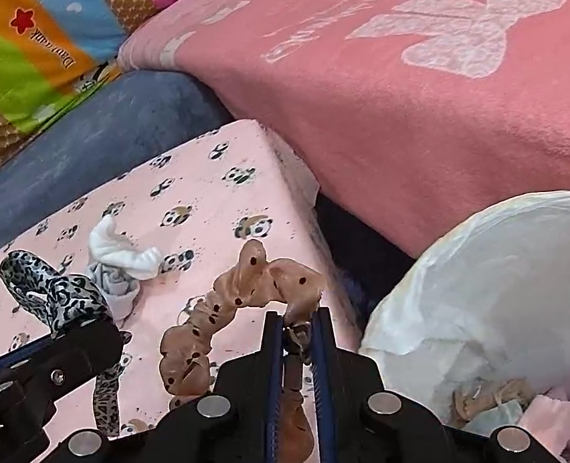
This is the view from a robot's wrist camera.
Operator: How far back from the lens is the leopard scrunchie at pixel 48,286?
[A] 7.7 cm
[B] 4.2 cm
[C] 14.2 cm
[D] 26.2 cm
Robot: [C]
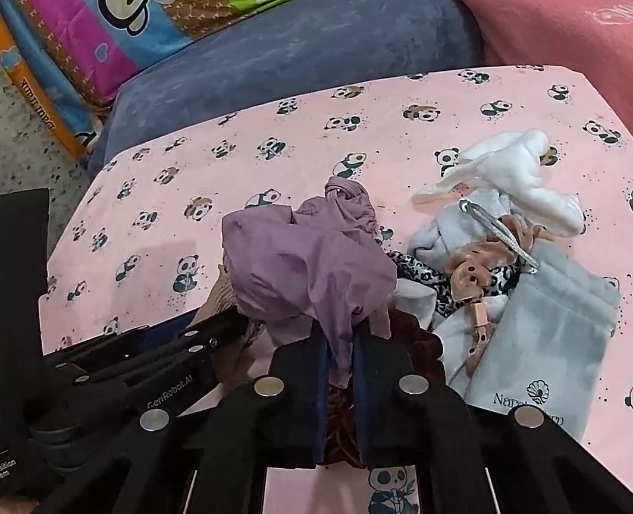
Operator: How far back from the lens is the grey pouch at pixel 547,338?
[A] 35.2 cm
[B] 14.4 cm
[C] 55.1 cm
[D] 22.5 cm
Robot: [B]
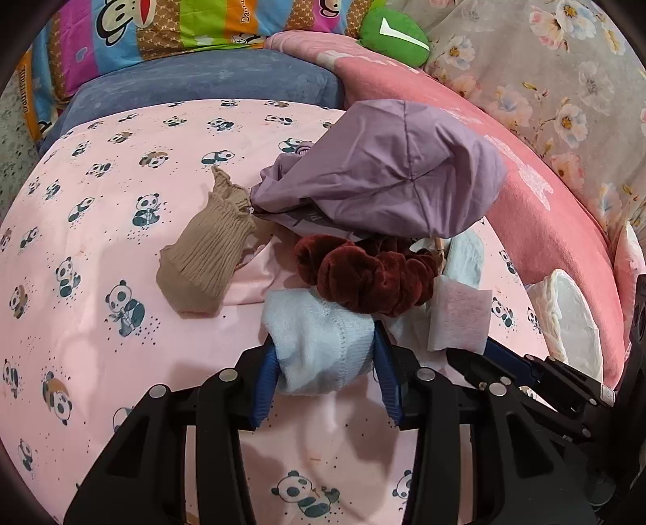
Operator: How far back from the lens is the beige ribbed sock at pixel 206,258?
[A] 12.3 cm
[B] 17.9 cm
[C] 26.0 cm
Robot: [A]
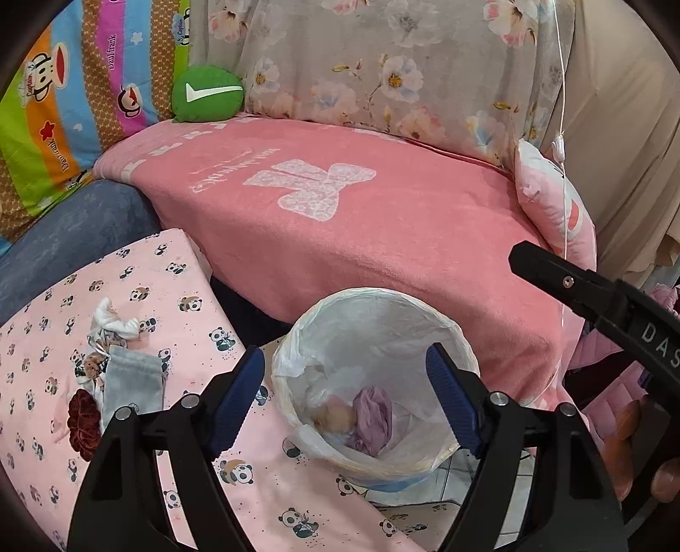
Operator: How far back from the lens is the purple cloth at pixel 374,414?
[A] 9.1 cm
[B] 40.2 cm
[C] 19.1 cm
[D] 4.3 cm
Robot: [B]
